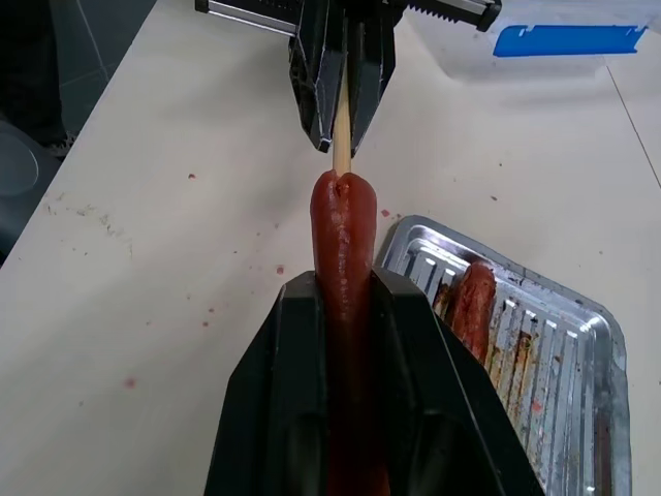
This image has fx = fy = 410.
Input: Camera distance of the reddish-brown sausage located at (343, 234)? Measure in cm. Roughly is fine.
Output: Maybe 9 cm.
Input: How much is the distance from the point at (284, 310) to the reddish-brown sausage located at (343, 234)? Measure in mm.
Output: Roughly 24 mm in a straight line.
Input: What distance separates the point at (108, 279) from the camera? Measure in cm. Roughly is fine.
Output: Somewhere near 19 cm.
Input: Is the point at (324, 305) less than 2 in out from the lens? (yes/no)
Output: no
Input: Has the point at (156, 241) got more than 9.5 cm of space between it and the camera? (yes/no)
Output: yes
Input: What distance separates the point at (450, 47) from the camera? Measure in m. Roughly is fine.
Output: Roughly 0.34 m from the viewpoint.
